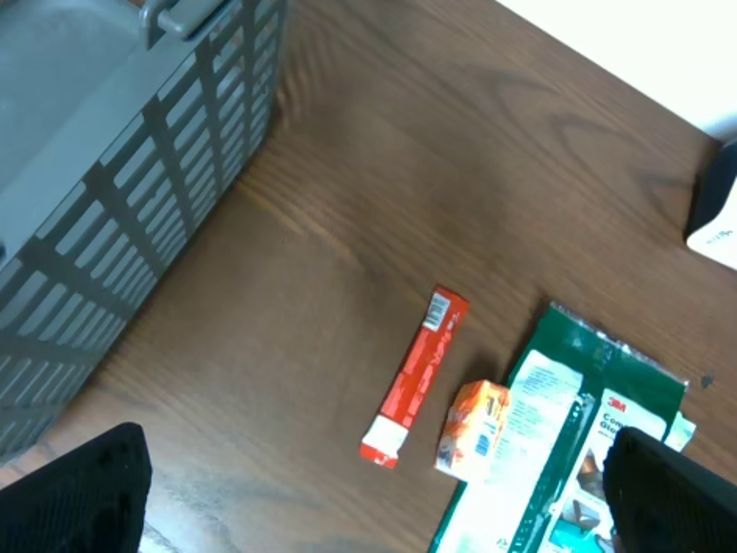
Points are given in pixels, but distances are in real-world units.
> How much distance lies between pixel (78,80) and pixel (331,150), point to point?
224 mm.
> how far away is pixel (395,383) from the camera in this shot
424 mm.
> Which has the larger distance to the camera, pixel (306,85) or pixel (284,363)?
Pixel (306,85).
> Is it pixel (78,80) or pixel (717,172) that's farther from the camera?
Pixel (717,172).
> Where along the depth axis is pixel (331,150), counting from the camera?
474 mm.
